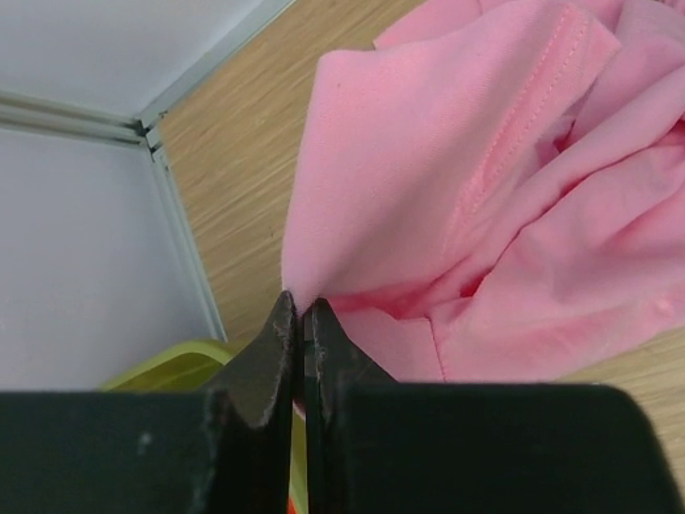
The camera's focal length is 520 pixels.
Input: How much more remote from the camera is pixel 585,148 than the pink shirt at 486,171, in inches? Write numbers in words.
Output: Five inches
Input: I'd like the distance from the camera to pixel 159,197. Use inches. Write numbers in words.
Output: Twenty-six inches
Input: For my depth test, please say which of pixel 581,194 and pixel 21,33 is the farther object.
Output: Pixel 21,33
Input: Distance of pixel 124,278 from the lens, in inches? Write numbers in words.
Output: Twenty-three inches
Input: Is pixel 638,328 less than 9 inches out from the lens?
Output: No
Input: how far is it the pink shirt at 486,171 to pixel 124,278
Use inches. Write numbers in words.
Output: Twenty-one inches
